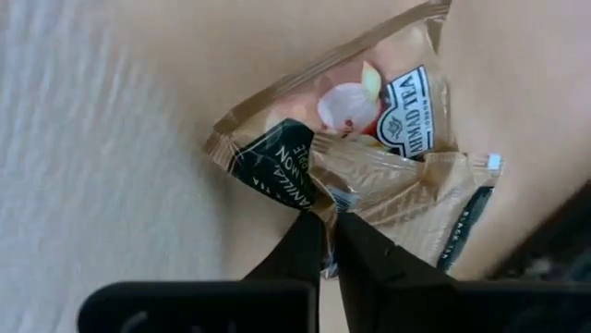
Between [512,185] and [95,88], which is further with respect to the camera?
[512,185]

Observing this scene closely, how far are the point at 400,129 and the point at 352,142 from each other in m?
0.02

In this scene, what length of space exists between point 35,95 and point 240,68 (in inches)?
2.05

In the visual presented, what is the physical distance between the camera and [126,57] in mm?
78

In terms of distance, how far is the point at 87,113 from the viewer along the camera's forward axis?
7.8 centimetres

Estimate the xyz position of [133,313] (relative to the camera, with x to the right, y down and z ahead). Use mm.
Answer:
(-19, 17, 35)

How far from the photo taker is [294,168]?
0.09m

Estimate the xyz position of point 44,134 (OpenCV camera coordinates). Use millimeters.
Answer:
(-67, -9, 78)

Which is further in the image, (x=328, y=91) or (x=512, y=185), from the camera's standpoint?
(x=512, y=185)

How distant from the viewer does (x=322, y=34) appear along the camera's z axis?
8.6 centimetres

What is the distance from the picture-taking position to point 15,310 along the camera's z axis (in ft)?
0.30

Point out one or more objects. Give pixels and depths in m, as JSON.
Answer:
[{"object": "tan tea sachet", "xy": [369, 176], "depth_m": 0.094}]

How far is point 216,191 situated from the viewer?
0.309ft

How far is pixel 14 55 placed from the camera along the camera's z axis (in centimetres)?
7.0

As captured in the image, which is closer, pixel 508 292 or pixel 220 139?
pixel 508 292

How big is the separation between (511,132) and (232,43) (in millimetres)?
104

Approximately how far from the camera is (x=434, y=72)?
0.09 meters

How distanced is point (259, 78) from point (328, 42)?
2.3cm
